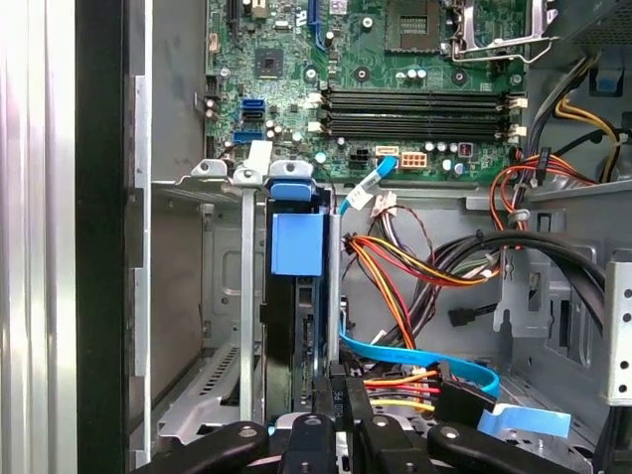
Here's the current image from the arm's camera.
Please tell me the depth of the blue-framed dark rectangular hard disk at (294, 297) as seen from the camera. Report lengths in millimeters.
I'd estimate 173 mm.

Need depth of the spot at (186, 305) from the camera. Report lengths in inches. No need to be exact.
The spot at (186, 305) sits about 11 in away.

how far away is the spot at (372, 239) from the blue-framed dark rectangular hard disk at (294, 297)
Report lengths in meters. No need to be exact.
I'd say 0.11 m.

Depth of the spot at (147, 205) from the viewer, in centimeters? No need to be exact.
Somewhere near 16 cm.

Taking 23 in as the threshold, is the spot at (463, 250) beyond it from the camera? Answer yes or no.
no

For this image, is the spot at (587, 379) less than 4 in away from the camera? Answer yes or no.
no

